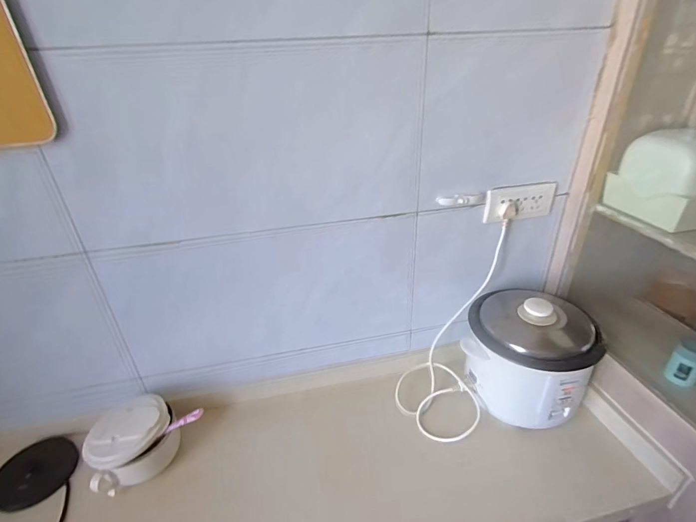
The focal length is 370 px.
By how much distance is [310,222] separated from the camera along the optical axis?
72.5 cm

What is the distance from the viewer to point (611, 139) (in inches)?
27.34

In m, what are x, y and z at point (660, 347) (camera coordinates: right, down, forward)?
(0.645, 0.178, 0.772)

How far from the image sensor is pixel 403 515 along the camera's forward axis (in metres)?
0.65

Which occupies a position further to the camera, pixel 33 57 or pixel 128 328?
pixel 128 328

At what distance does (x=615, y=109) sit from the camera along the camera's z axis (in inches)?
26.61

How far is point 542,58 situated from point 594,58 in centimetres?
9.7

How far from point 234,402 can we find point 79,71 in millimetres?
655

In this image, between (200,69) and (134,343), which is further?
(134,343)

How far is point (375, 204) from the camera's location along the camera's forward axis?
0.73 meters

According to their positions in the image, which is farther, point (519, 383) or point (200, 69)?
point (519, 383)

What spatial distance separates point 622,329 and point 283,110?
2.673 ft

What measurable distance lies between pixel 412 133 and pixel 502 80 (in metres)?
0.18

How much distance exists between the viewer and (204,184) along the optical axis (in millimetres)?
641

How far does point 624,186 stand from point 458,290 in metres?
0.37

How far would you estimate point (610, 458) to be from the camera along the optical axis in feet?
2.38

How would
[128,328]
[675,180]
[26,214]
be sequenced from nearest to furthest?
[675,180] < [128,328] < [26,214]

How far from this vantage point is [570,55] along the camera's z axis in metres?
0.66

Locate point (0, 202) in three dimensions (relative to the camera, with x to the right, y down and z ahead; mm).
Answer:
(-763, -129, 822)

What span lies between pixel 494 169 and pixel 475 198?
0.08 metres

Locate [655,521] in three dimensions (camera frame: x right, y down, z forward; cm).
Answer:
(59.5, 50.5, 72.4)

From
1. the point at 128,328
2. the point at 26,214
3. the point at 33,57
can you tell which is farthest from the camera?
the point at 26,214

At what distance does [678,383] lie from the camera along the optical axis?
0.69 metres
